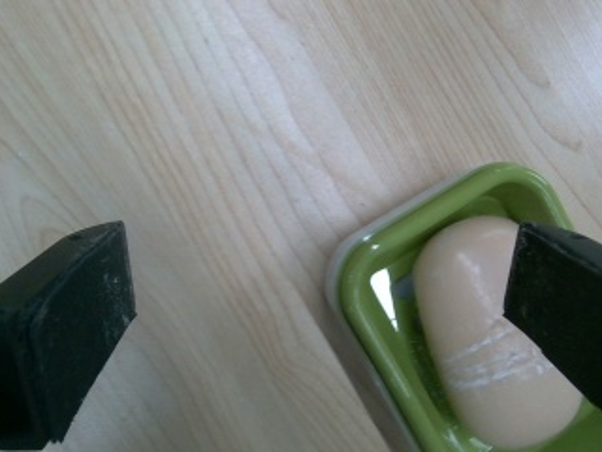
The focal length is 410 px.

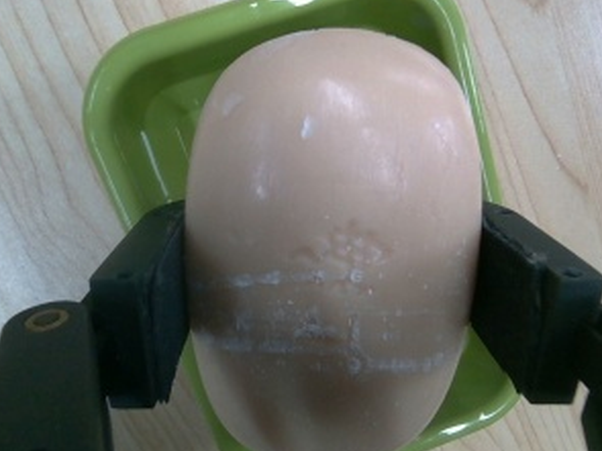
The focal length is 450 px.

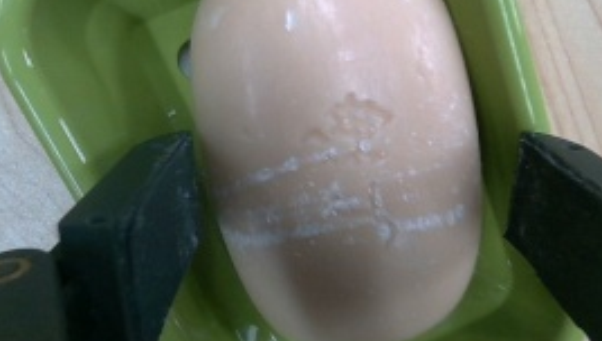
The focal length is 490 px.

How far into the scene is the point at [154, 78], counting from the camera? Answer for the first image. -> 16.8 centimeters
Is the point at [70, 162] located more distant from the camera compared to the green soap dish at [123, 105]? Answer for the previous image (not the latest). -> yes
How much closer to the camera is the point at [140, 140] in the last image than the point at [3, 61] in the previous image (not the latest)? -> 3.1 centimeters
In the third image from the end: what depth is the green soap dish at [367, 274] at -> 14.5 centimeters
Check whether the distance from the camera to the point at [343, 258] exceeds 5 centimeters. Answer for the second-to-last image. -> yes
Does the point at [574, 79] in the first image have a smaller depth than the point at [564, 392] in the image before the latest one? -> no
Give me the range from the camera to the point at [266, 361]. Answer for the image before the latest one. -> 8.3 centimeters
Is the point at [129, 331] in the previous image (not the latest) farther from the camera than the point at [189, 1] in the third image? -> no
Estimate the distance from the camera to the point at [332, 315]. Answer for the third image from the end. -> 18.0 centimeters
